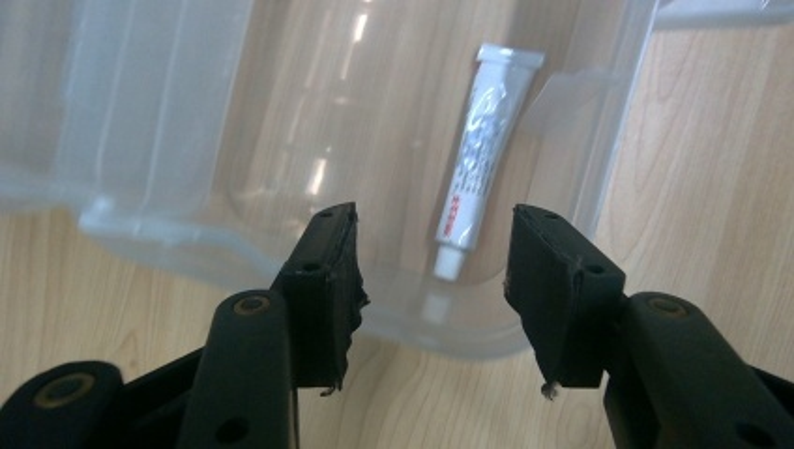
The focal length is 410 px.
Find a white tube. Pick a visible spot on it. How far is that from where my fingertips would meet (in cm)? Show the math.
Where the fingertips would meet: pixel (431, 251), depth ≈ 11.4 cm
White tube: pixel (508, 66), depth ≈ 22.6 cm
Ahead = object depth - fingertip depth = 22.6 - 11.4 = 11.2 cm
Right of the fingertips ≈ 5.2 cm
Down from the fingertips ≈ -9.6 cm
Distance = √(ahead² + right² + down²) = √(11.2² + 5.2² + (-9.6)²) = 15.6 cm
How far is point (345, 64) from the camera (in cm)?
24.0
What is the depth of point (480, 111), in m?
0.229
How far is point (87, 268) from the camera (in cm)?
27.0
